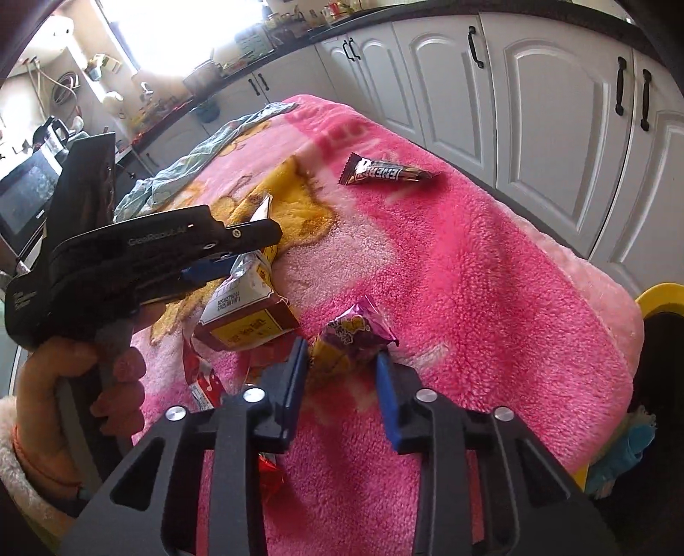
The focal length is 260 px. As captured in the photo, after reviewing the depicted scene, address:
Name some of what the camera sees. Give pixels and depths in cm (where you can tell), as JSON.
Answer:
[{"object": "yellow-rimmed bin", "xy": [658, 294]}, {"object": "brown energy bar wrapper", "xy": [384, 173], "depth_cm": 18.3}, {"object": "purple-and-yellow snack wrapper", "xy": [354, 334], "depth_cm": 11.2}, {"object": "pouch", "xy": [243, 308], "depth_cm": 13.0}, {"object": "red wrapper", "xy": [203, 385], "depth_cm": 12.5}]

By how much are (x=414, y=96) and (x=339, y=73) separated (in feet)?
2.18

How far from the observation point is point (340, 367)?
0.381 feet

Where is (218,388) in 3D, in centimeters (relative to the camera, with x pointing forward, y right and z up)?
(12.8, -6.9, -6.1)

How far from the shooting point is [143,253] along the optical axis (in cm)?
8.5

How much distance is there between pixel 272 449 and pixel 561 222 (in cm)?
81.8

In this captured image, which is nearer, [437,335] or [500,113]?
[437,335]

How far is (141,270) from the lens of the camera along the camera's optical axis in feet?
0.30

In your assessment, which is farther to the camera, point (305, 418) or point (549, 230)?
point (549, 230)

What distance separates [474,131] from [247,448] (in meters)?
0.92

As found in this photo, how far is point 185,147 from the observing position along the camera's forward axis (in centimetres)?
124.4

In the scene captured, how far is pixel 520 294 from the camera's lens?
0.350 ft

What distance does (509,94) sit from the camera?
431 millimetres

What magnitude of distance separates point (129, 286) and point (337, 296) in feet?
0.37

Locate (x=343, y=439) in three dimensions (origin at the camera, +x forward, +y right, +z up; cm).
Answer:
(10.3, 0.2, -7.2)

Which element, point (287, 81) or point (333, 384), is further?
point (287, 81)

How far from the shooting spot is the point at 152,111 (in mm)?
1215

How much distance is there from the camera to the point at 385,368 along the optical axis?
3.81 inches
